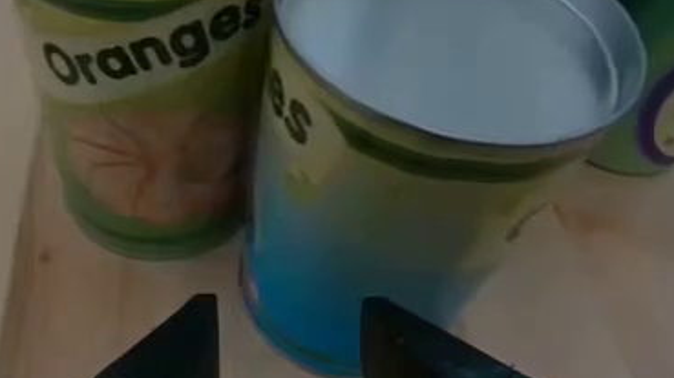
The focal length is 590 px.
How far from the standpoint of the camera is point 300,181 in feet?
0.38

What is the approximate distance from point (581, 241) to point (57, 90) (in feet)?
0.57

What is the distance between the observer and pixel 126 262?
175 millimetres

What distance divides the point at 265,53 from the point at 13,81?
5.12 inches

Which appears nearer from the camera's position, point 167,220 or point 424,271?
point 424,271

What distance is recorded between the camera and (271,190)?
130mm

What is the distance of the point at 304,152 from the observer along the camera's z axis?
11.2 cm

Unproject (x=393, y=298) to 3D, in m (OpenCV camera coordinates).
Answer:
(0.012, 0.024, 0.133)

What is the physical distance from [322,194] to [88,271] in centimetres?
9.4

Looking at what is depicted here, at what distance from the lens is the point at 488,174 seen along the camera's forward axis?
10.2cm

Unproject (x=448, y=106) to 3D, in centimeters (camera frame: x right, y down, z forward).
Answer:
(1.9, -1.4, 10.7)

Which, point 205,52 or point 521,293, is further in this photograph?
point 521,293

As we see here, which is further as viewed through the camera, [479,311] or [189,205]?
[479,311]

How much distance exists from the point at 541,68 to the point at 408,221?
0.04m

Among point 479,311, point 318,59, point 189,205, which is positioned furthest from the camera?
point 479,311

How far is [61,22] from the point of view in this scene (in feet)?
0.38

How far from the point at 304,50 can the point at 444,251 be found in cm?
4.7

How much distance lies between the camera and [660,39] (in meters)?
0.20

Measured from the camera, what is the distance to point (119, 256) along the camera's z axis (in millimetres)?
175

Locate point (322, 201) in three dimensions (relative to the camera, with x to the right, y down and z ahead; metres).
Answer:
(-0.003, 0.003, 0.116)

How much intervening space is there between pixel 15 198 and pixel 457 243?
0.468 feet

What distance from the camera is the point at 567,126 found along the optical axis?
10.6cm

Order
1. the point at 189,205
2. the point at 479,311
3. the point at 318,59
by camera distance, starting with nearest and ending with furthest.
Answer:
1. the point at 318,59
2. the point at 189,205
3. the point at 479,311
